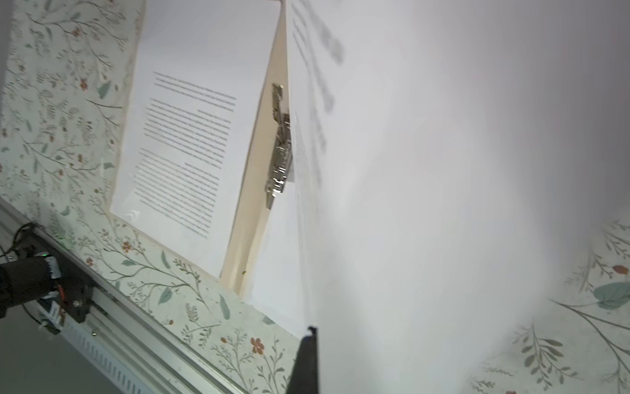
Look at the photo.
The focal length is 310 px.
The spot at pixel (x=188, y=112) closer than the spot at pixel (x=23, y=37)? Yes
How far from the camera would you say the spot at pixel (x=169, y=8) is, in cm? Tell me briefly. Around 37.9 cm.
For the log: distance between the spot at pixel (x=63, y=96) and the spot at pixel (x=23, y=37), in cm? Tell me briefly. It's about 15.3 cm.
